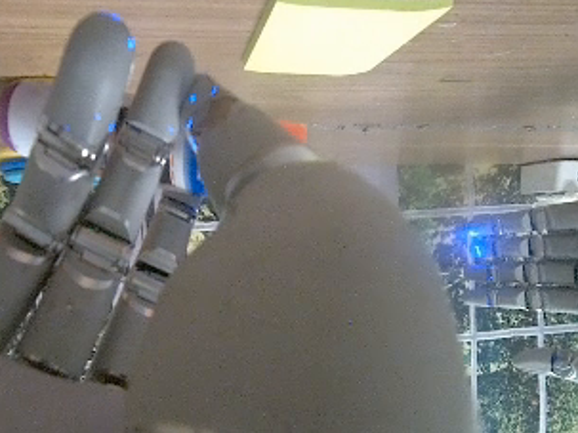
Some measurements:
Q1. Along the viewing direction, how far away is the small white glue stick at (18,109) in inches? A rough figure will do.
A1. Approx. 10 inches.

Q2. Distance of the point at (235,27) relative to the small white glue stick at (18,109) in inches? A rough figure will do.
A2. Approx. 6 inches.

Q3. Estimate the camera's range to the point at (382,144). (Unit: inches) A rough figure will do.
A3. Approx. 22 inches.

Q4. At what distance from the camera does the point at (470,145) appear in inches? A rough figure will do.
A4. Approx. 24 inches.

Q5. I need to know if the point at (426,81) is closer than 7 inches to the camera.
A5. No.

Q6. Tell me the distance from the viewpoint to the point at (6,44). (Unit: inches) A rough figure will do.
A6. Approx. 8 inches.

